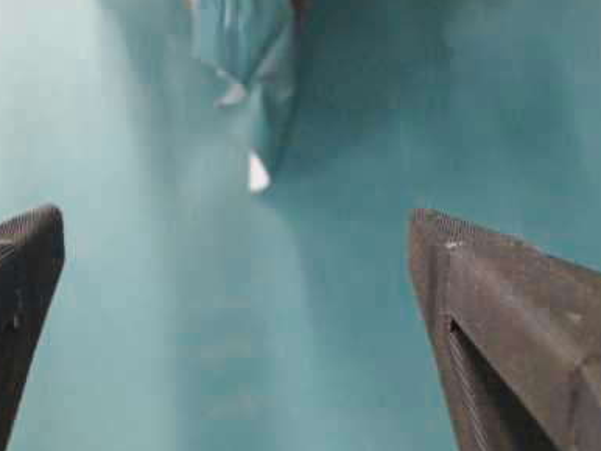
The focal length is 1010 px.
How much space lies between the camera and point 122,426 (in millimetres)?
362

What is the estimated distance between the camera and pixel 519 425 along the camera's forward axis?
0.125 m

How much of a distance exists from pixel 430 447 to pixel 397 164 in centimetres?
10.4

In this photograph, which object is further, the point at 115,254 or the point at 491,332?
the point at 115,254

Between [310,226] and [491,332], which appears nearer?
[491,332]

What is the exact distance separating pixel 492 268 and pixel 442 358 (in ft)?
0.074

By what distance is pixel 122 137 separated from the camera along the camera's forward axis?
38.3cm

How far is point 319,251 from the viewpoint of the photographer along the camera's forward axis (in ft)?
1.236

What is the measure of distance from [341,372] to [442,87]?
0.116 metres

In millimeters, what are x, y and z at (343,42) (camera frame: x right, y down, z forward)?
(17, -71, 394)

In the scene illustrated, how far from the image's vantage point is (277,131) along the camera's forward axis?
0.376 meters

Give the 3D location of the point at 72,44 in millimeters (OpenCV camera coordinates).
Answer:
(-89, -71, 390)

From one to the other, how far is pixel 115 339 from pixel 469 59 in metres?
0.172

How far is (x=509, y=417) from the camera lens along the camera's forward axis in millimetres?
126

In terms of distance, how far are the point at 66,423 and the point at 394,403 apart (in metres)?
0.118

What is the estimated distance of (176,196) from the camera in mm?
379

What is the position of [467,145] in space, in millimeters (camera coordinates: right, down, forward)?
(63, -30, 387)

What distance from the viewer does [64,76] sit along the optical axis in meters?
0.387

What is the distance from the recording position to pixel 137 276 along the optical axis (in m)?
0.373

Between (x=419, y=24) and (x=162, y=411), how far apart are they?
0.582 feet
